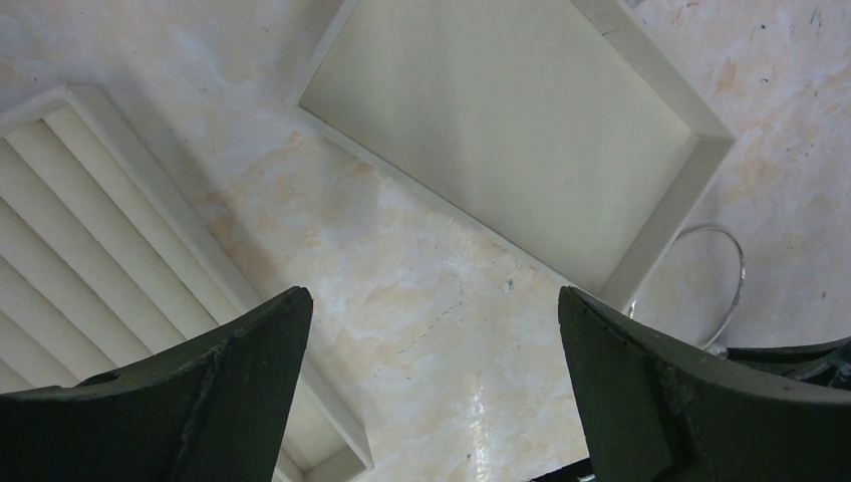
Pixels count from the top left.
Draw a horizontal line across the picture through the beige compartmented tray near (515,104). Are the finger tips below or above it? below
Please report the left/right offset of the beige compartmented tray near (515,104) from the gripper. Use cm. 4.5 cm to the right
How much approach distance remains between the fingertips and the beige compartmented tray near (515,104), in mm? 127 mm
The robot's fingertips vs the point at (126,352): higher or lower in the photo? higher
